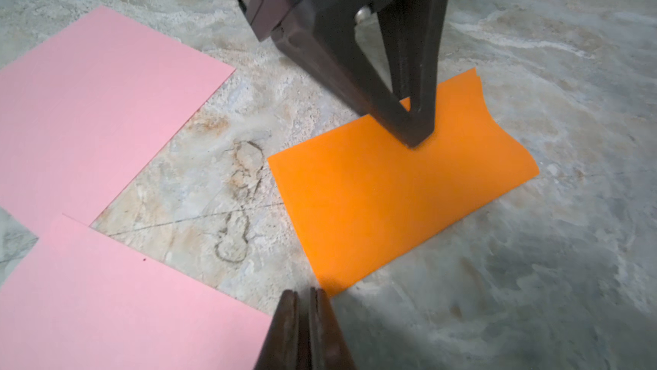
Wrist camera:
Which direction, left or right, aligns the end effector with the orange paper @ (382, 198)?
right
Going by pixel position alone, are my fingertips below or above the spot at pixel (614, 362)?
above
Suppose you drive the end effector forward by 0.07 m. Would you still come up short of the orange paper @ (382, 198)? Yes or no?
no
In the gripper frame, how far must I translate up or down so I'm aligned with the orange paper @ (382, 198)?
up 0.024 m
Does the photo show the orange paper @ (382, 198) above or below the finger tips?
above
